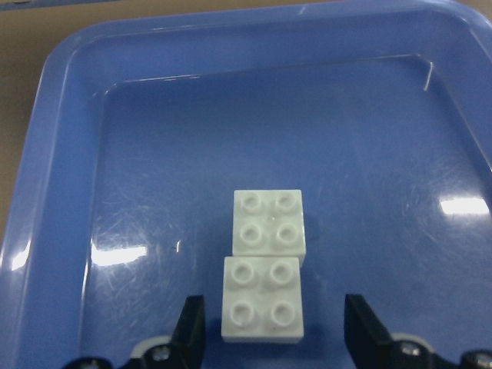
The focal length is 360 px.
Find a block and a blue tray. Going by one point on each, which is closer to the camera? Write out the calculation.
Block: pixel (262, 303), depth ≈ 14.4 cm
Blue tray: pixel (354, 104), depth ≈ 22.4 cm
Compare the depths: 14.4 < 22.4
Closer to the camera: block
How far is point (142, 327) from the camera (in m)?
0.158
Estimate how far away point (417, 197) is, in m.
0.189
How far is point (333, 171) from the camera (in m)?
0.199
